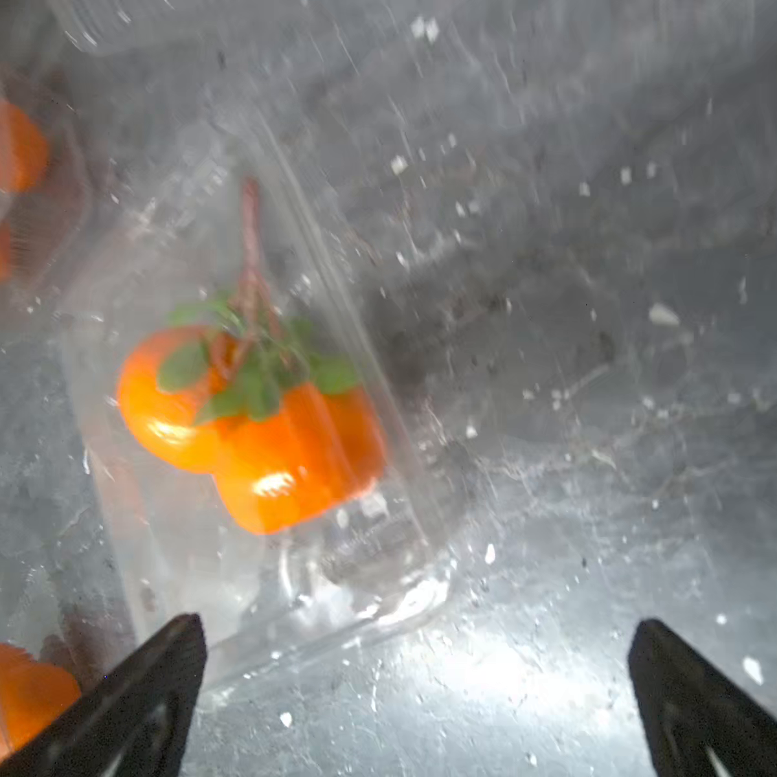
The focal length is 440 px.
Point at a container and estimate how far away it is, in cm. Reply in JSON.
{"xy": [326, 578], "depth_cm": 21.4}
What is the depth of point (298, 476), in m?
0.160
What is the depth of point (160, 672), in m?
0.075
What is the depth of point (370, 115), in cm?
20.6
